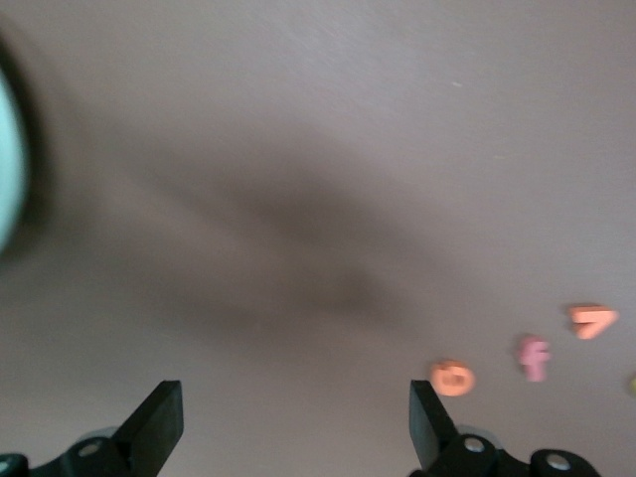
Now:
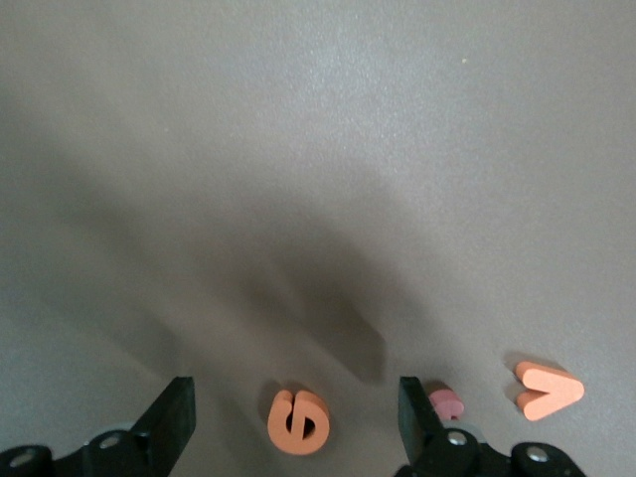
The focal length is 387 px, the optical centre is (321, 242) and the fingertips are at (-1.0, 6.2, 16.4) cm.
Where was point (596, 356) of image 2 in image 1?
[626, 288]
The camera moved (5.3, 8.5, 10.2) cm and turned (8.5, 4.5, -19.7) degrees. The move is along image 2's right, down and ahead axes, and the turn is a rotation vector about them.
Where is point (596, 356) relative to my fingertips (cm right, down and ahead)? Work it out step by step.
Match in image 1: (626, 288)
Lens distortion: small
Corrected for the turn = (626, 288) rotated by (-8.5, -4.5, 19.7) degrees = (551, 438)
Parallax in y = 438 - 356 = 82 px
Pixels from centre = 438 - 242 = 196 px
Depth = (focal length · move down - pixels from centre · move ahead) / parallax = (387 · 8.5 - 196 · 10.2) / 82 = (3289.5 - 1999.2) / 82 = 1290.3 / 82 = 15.7 cm
Right of the camera ≈ 11.3 cm
Down from the camera ≈ 4.7 cm
Offset = (right, down, depth) - fingertips = (11.3, 4.7, 15.7) - (-1.0, 6.2, 16.4) = (12.3, -1.5, -0.7) cm
Would closing now pinch that exact spot? no
